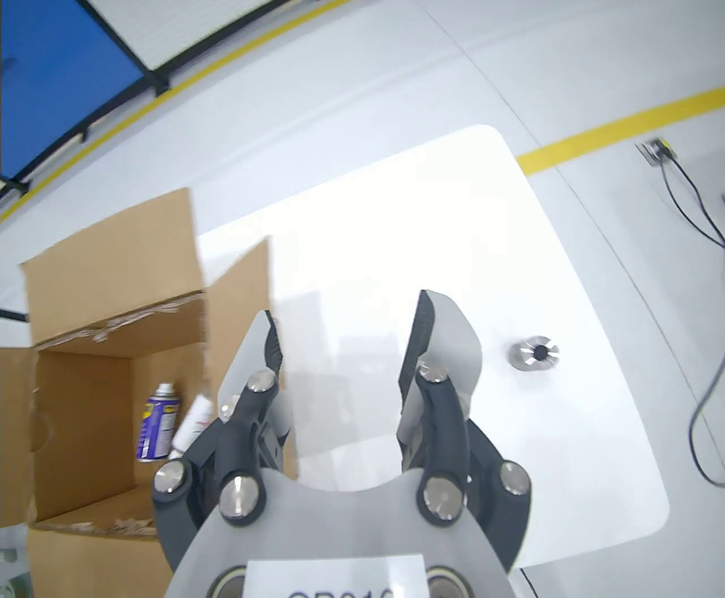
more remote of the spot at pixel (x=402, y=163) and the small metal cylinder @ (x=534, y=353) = The spot at pixel (x=402, y=163)
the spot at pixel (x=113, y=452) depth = 16 inches
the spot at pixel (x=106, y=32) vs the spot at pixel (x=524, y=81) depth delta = 11 inches
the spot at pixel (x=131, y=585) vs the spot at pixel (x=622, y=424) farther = The spot at pixel (x=622, y=424)
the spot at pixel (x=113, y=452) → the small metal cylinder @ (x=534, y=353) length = 24 inches
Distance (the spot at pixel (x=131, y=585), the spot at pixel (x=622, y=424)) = 21 inches
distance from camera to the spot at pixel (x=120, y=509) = 13 inches
